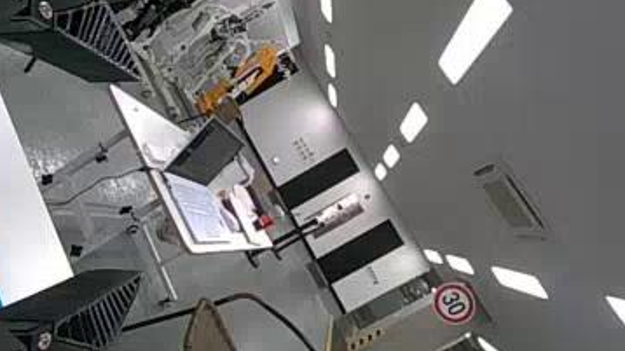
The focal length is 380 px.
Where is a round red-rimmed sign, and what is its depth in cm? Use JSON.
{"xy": [454, 304], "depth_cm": 435.1}
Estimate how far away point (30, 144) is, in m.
1.924
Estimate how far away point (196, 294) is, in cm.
276.2
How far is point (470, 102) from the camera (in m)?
3.626
